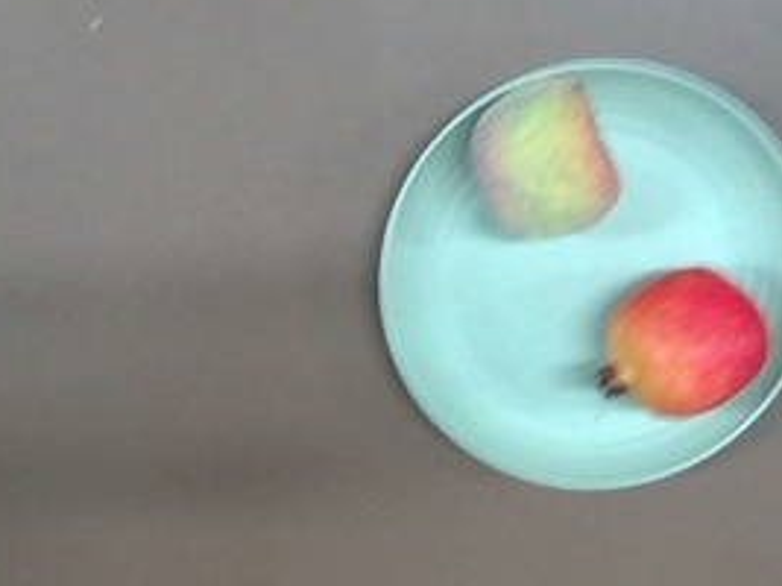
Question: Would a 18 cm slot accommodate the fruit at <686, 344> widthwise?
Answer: Yes

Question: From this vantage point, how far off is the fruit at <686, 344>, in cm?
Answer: Roughly 54.0 cm

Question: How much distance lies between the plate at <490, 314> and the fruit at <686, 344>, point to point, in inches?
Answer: Roughly 4.7 in

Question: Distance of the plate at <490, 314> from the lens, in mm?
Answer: Roughly 618 mm

